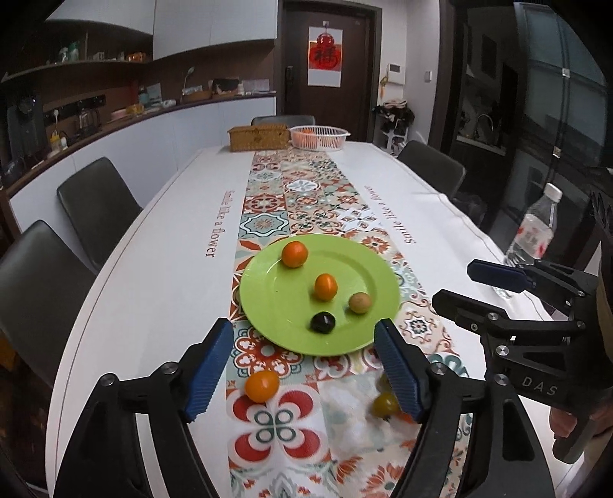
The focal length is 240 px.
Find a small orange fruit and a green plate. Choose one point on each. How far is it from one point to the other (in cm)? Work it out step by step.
Small orange fruit: pixel (326, 287), depth ≈ 30.6 cm
Green plate: pixel (277, 303), depth ≈ 31.1 cm
Gap in the image plane ≈ 6.8 cm
Depth gap = 31.1 - 30.6 = 0.5 cm
Straight-line distance = √(gap in the image plane² + depth gap²) = √(6.8² + 0.5²) = 6.8 cm
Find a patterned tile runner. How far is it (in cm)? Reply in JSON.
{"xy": [316, 439], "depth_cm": 18.4}
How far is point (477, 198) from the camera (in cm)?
192.0
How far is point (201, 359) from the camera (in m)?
0.083
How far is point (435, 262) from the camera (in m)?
0.393
